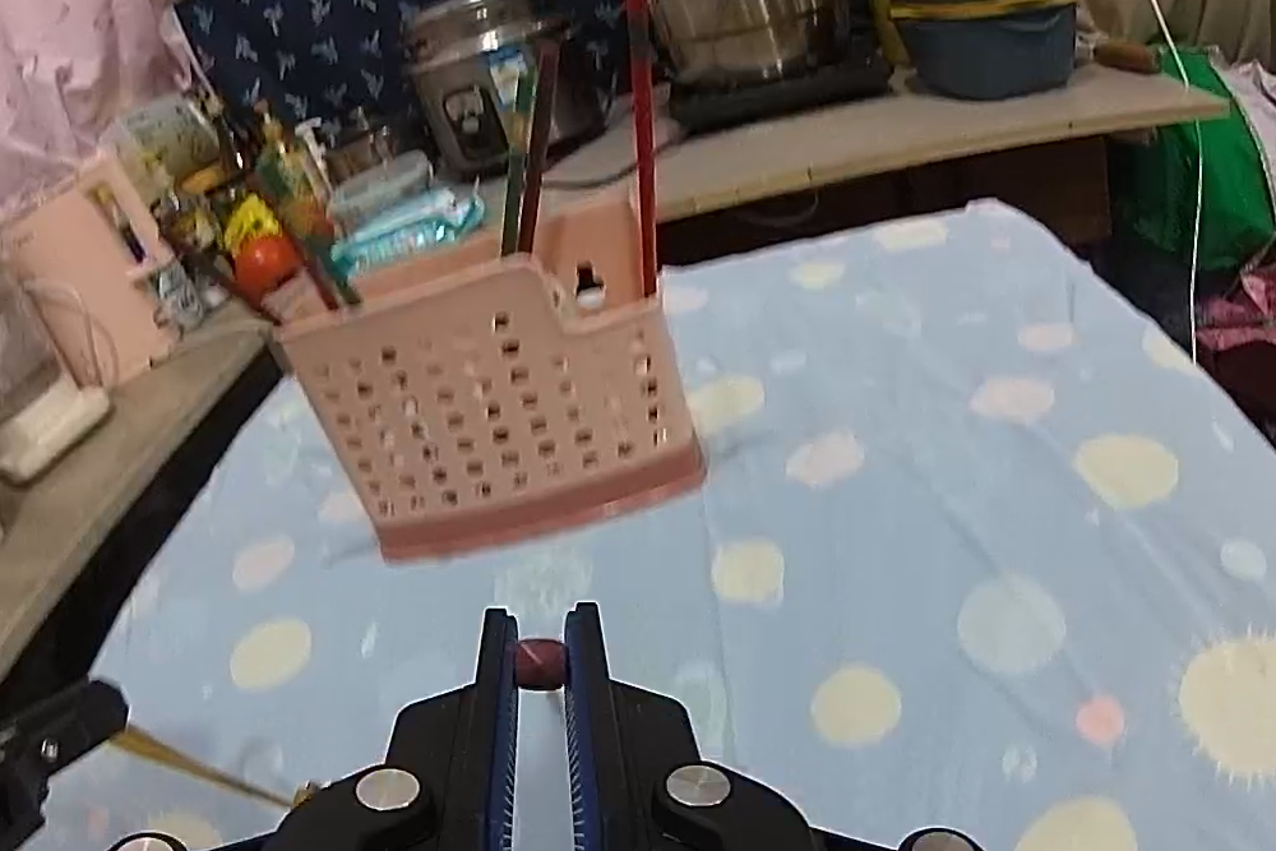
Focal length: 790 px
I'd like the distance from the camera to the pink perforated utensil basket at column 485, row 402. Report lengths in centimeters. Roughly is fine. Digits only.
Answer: 38
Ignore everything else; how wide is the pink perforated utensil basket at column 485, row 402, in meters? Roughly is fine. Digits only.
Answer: 0.18
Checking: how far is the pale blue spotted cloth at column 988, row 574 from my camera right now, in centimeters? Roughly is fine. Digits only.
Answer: 29
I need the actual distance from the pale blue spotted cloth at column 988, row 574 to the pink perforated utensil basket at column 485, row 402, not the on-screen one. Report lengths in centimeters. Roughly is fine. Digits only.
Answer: 24
